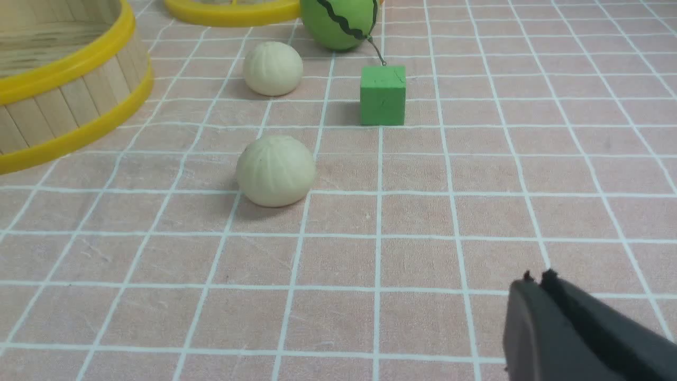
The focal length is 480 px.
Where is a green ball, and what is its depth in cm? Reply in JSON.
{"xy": [338, 21], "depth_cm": 45.1}
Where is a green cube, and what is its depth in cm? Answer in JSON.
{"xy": [383, 95], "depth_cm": 38.1}
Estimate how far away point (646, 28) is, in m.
0.504
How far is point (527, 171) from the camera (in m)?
0.347
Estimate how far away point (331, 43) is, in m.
0.482
